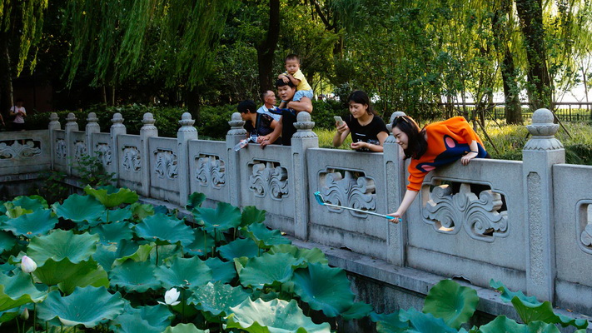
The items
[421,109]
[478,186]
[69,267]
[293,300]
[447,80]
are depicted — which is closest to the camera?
[293,300]

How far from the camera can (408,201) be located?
4402 mm

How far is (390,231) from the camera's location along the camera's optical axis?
4.88 meters

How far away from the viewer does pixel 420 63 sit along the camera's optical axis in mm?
7848

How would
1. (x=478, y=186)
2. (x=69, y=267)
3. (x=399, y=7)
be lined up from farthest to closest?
1. (x=399, y=7)
2. (x=478, y=186)
3. (x=69, y=267)

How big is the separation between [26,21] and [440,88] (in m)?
7.82

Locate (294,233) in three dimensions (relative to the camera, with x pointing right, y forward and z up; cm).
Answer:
(-2, 600, -63)

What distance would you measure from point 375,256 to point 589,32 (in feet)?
37.9

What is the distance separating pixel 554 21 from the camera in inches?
362

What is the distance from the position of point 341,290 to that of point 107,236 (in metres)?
2.48

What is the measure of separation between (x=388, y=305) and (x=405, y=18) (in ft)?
15.7

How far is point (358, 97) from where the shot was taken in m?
5.17

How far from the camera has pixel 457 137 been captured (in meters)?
4.29

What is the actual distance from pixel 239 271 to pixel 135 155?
5.01 metres

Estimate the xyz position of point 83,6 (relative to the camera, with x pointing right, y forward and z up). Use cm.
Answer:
(-349, 1050, 264)

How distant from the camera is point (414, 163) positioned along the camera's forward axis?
4473 mm

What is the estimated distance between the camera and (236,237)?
6418 millimetres

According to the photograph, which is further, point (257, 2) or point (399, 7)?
point (257, 2)

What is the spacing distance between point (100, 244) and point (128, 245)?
9.7 inches

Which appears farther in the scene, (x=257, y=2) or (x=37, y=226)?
(x=257, y=2)

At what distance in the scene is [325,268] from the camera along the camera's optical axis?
436 centimetres

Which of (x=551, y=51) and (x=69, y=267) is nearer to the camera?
(x=69, y=267)

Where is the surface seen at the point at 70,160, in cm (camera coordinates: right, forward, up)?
(-389, 1100, 11)
